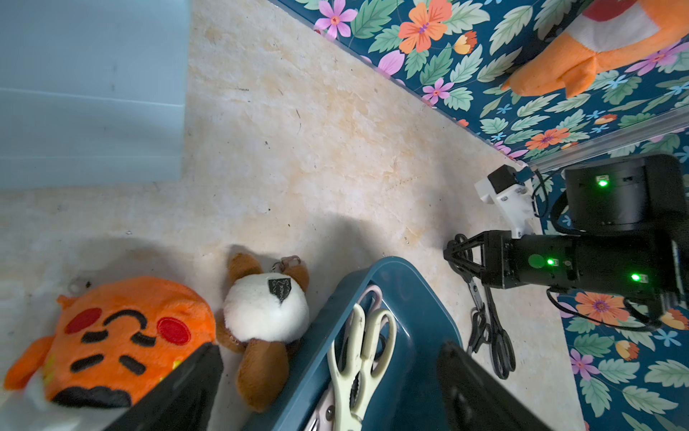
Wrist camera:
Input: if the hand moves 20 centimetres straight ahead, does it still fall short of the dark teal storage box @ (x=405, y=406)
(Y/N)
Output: N
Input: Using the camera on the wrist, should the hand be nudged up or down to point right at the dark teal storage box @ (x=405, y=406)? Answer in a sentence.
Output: Move down in the image.
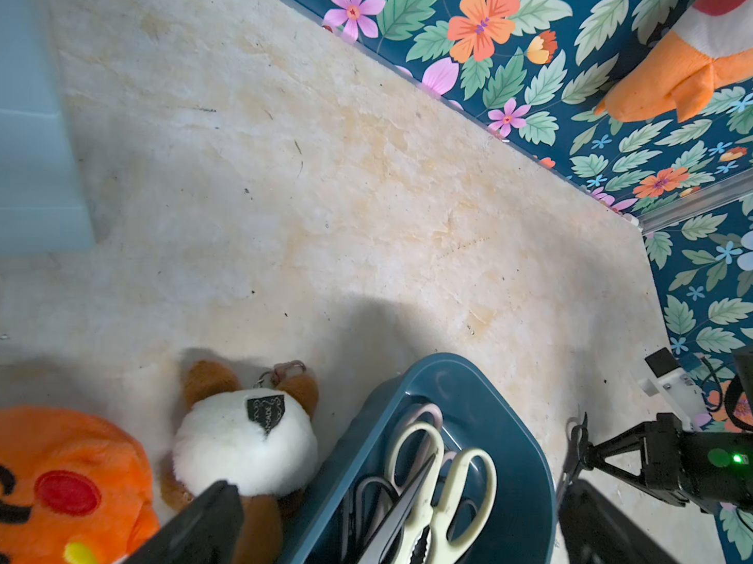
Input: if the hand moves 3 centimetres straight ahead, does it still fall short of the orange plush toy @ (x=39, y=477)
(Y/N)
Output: N
